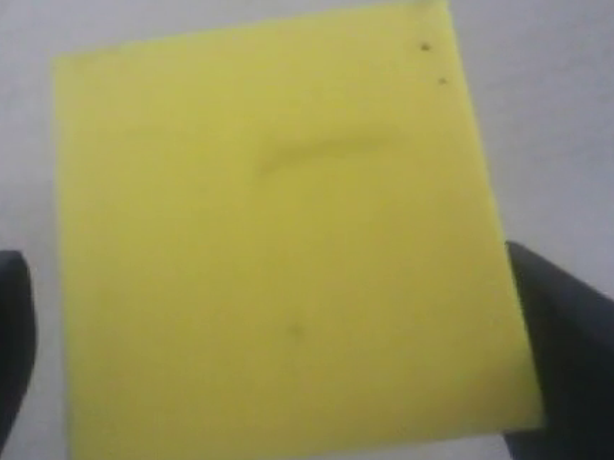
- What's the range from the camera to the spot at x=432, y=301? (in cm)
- about 9.7 centimeters
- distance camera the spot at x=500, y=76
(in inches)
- about 6.6 inches
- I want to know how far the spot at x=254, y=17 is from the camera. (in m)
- about 0.173 meters
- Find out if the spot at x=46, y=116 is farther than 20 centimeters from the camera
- no
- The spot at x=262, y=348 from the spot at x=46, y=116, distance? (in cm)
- about 10.3 centimeters
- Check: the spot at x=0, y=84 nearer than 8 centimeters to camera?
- no
